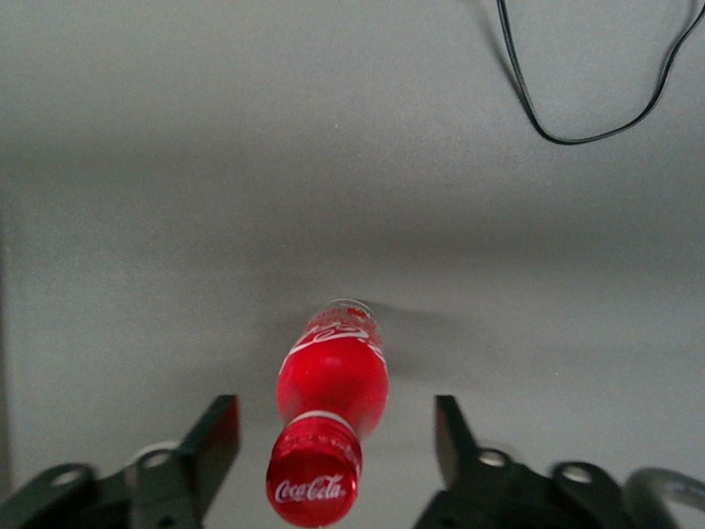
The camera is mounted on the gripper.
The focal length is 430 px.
Please estimate the fingertips' distance from the small red coke bottle. In millimeters, please. 10 millimetres
